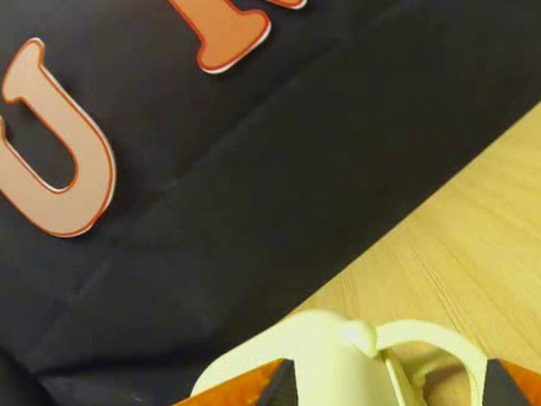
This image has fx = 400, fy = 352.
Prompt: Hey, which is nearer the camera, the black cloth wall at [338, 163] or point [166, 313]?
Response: black cloth wall at [338, 163]

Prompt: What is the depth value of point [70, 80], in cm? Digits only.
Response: 56.8

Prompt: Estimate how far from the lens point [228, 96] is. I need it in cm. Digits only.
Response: 57.3

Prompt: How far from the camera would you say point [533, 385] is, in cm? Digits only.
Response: 9.6

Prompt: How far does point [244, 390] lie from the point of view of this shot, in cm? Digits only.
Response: 12.3

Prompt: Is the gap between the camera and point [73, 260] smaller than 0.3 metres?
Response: No.

